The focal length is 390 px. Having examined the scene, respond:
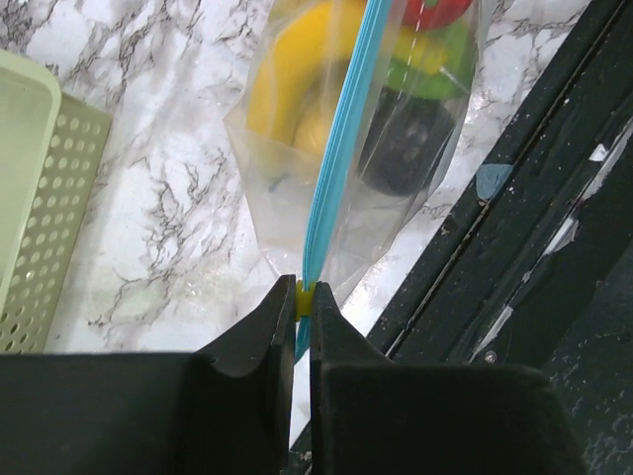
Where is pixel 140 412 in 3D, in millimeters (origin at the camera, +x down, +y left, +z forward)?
(14, 14, 31)

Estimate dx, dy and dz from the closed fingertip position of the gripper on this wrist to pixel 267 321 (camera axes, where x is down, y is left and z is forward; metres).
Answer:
(0.001, 0.007, -0.050)

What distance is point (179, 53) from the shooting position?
323mm

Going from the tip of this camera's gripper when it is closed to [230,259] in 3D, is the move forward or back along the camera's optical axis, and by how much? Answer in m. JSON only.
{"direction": "forward", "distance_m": 0.195}

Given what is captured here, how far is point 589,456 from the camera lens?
0.369 metres

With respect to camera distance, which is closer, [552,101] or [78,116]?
[78,116]

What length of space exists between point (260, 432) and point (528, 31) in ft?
1.265

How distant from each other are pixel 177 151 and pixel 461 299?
284 millimetres

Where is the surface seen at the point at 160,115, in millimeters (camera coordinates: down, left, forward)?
(-108, 135, 329)

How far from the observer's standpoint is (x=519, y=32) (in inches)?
12.79

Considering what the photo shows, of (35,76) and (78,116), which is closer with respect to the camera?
(35,76)

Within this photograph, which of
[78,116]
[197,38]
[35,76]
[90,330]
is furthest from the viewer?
[90,330]

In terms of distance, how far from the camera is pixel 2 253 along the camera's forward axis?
13.29 inches

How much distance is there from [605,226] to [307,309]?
35.3 centimetres

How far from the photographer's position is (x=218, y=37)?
0.322 meters

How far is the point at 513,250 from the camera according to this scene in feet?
1.143

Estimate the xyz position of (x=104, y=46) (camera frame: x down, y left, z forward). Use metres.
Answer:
(-0.165, 0.180, 0.322)

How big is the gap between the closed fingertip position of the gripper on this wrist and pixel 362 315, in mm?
213

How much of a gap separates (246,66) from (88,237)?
0.203 meters

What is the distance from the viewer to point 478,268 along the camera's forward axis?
0.350 meters

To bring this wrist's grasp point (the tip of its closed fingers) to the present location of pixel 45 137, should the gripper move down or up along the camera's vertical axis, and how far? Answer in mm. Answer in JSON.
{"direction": "up", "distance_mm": 87}

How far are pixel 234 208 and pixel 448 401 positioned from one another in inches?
12.70

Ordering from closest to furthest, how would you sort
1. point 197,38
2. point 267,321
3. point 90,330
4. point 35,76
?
point 267,321
point 35,76
point 197,38
point 90,330

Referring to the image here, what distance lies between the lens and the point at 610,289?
1.150ft

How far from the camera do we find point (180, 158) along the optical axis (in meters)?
0.334

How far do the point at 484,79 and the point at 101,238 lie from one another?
36.1cm
